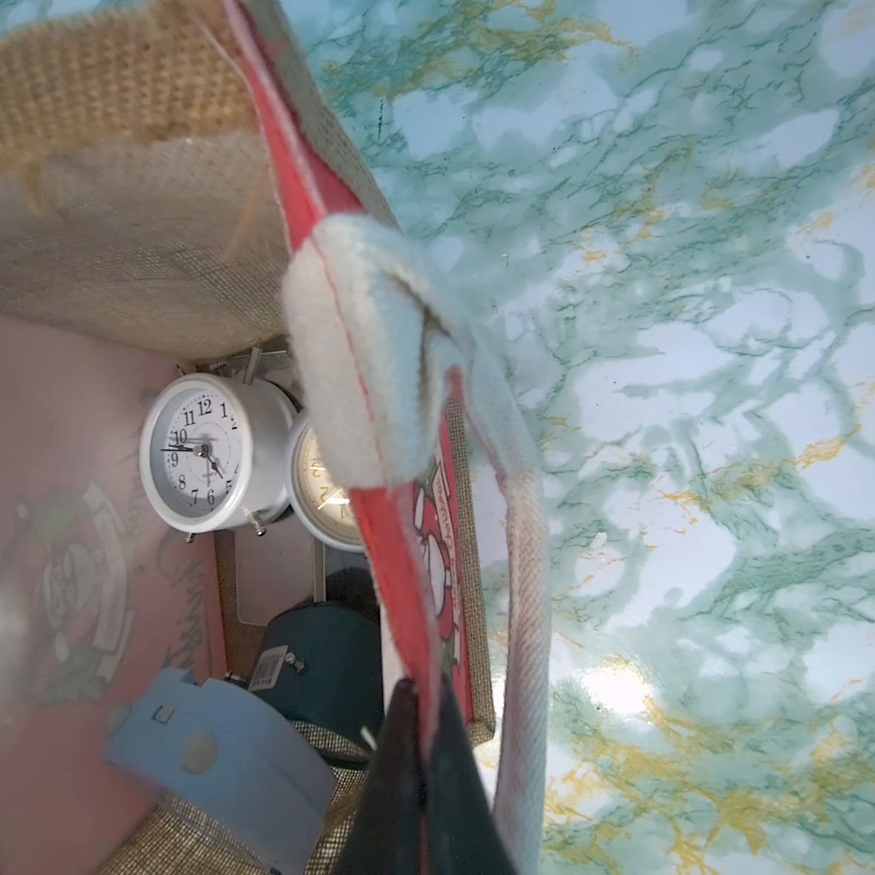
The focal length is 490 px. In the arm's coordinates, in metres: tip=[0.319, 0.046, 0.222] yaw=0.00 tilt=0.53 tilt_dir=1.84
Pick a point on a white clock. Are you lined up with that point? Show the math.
White clock: at (217, 426)
Spot straight below the gripper: (453, 535)
Offset right in the image ≈ -0.128 m
Offset up in the image ≈ 0.059 m
Image right, in the arm's axes = (cos(yaw), sin(yaw)) = (cos(0.00), sin(0.00)) = (1.000, 0.000)
Image up, in the arm's axes = (-sin(yaw), cos(yaw)) = (0.000, 1.000)
Move = offset right × image right + offset up × image up = -0.128 × (1.000, 0.000) + 0.059 × (0.000, 1.000) = (-0.128, 0.059) m
Target = tip + move = (0.319, 0.046) + (-0.128, 0.059) = (0.191, 0.105) m
Distance to move = √((-0.128)² + 0.059²) = 0.141 m
Lined up (within 0.02 m)? 0.141 ≥ 0.02, so no
